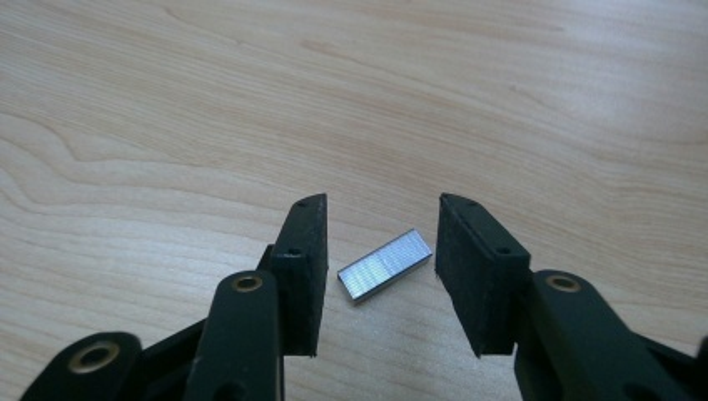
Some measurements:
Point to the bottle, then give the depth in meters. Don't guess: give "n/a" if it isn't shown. n/a
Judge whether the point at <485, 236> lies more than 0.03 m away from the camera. yes
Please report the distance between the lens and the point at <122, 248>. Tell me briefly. It's about 0.146 m away.
